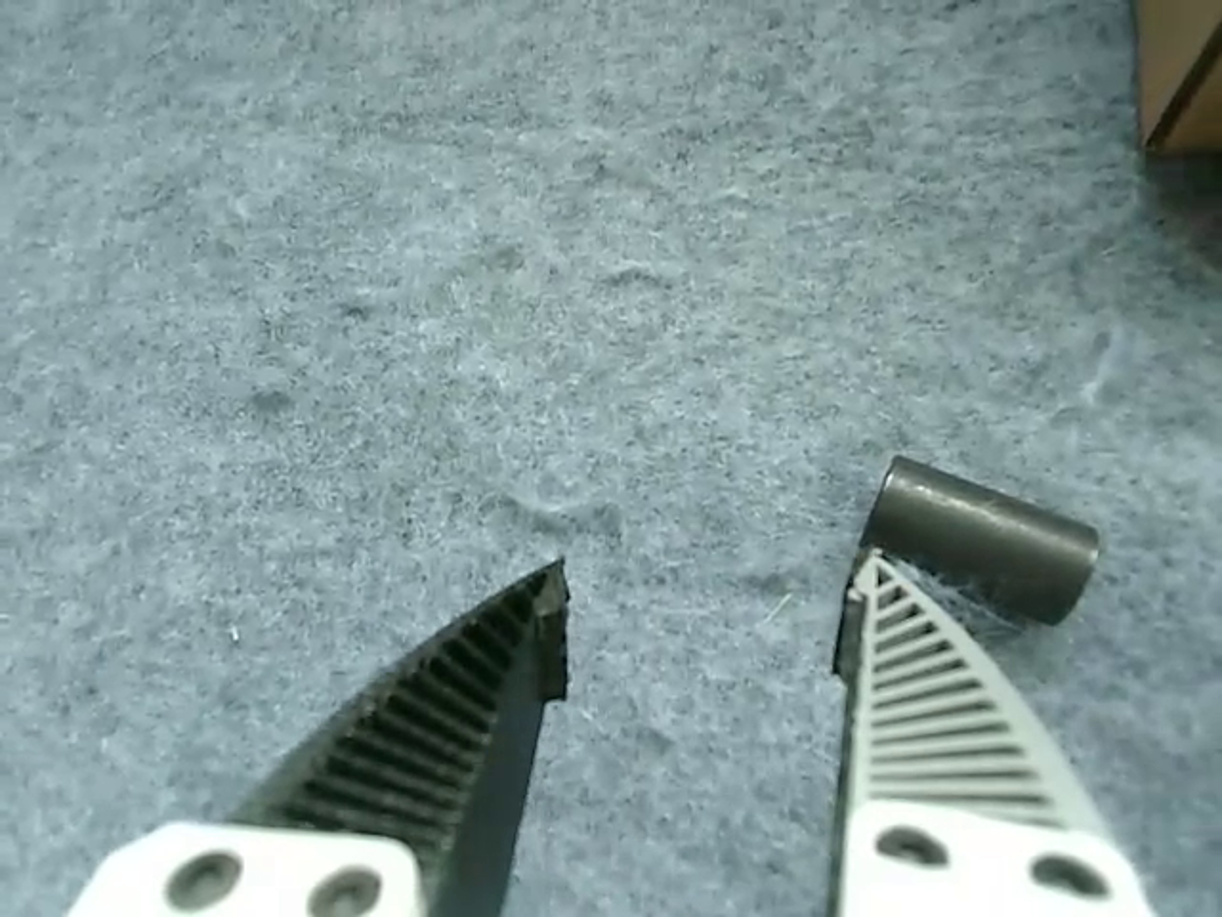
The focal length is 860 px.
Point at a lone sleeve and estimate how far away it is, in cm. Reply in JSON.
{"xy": [982, 539], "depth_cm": 14.1}
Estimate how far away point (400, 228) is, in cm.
20.0
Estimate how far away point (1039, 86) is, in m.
0.177
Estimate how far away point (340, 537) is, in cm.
18.2
